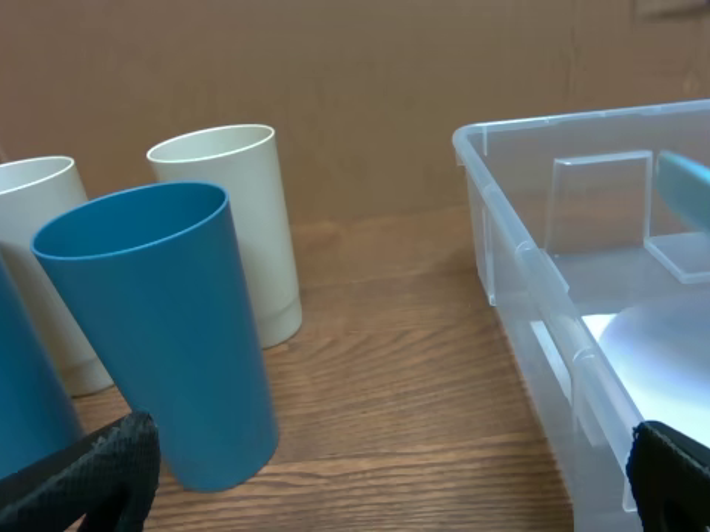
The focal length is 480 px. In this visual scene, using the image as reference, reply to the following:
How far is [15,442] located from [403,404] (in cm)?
22.2

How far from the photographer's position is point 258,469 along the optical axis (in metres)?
0.299

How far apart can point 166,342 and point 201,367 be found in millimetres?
24

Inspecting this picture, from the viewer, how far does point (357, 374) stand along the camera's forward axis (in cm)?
36.1

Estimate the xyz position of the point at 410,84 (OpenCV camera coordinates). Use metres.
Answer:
(0.064, -0.206, 0.542)

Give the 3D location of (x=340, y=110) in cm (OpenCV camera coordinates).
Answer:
(-1.5, -18.0, 55.8)

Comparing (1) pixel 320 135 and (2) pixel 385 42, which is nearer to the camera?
(2) pixel 385 42

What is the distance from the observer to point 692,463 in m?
0.071

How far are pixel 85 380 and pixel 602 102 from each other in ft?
1.957

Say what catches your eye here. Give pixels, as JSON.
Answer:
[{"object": "container", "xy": [516, 253]}]

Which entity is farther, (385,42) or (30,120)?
(30,120)

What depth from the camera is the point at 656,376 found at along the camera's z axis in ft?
0.951

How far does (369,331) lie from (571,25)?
0.404 meters

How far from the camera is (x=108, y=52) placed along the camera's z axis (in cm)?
53.3

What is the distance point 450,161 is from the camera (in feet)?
1.922

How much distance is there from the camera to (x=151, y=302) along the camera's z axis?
0.727 ft

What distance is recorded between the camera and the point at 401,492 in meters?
0.269

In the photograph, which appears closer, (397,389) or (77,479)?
(77,479)
